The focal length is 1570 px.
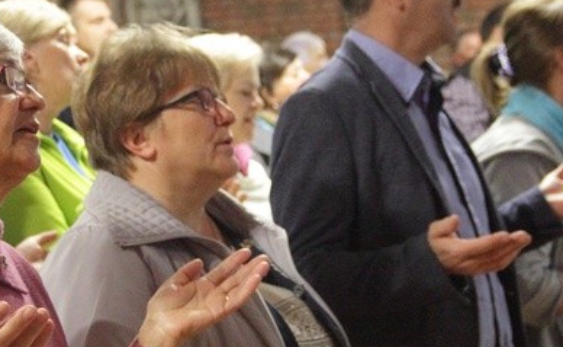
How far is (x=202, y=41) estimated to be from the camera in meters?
3.81

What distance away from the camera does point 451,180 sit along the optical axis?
321 cm

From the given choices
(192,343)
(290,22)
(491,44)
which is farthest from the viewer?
(290,22)

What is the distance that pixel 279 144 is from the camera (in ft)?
10.3

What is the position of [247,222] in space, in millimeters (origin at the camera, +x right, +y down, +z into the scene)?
(-59, 85, 2702)

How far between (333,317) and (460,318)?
20.0 inches

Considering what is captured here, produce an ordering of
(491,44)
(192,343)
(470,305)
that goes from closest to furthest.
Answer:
(192,343), (470,305), (491,44)

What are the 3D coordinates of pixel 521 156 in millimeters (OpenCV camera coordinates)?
(577, -41, 3801)

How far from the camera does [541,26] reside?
393 cm

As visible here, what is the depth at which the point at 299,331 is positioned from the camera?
2590 millimetres

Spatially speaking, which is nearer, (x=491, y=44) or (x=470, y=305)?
(x=470, y=305)

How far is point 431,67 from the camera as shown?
3354 mm

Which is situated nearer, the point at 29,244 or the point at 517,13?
the point at 29,244

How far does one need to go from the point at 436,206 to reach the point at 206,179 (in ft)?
2.44

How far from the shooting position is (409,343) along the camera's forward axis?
3.09m

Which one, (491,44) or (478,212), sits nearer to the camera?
(478,212)

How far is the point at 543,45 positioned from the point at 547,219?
73 cm

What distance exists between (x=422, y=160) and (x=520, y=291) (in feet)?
1.69

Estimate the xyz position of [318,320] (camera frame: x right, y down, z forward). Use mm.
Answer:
(62, 247, 2633)

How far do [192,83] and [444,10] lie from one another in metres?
0.97

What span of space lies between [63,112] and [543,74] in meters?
1.34

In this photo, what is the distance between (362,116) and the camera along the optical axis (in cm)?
311

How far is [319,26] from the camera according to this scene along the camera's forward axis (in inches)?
496
